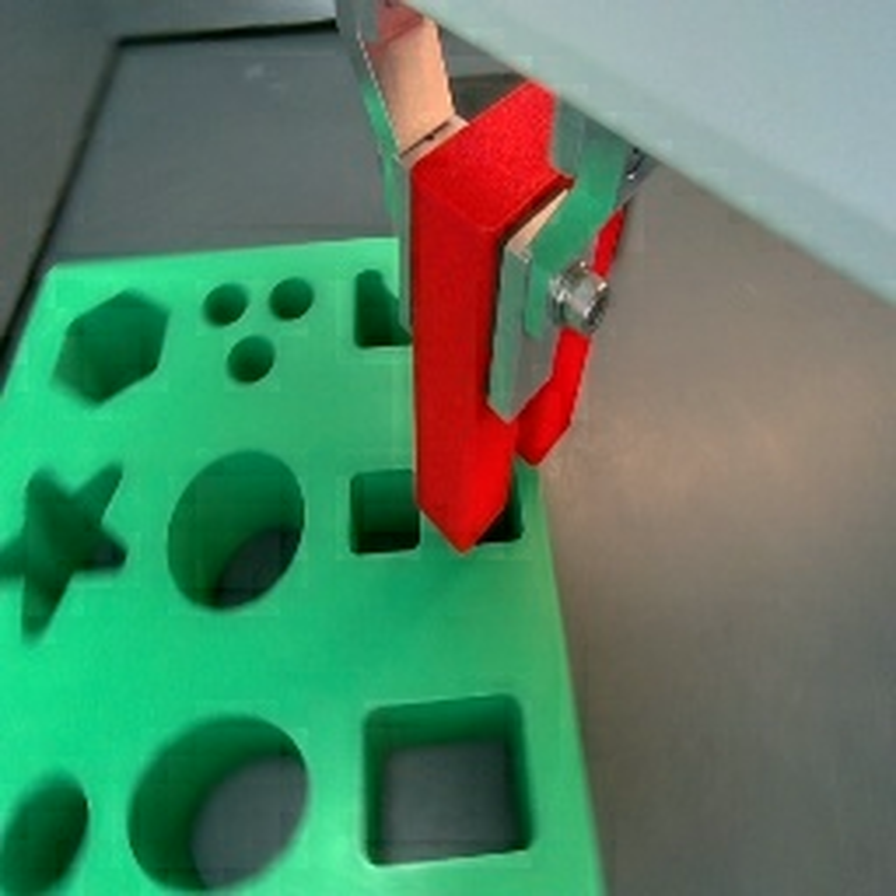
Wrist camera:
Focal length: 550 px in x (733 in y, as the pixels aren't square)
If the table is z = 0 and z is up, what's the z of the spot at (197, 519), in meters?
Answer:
0.034 m
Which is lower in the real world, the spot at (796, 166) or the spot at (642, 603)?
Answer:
The spot at (642, 603)
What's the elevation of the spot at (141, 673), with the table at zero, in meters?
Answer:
0.049 m
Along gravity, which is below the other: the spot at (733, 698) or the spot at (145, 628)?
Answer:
The spot at (733, 698)
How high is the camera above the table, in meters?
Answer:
0.236 m
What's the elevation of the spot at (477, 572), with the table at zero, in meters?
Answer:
0.049 m
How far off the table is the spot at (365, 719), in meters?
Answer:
0.048 m
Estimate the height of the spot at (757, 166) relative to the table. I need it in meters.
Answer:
0.196 m
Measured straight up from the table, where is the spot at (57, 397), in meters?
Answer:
0.049 m
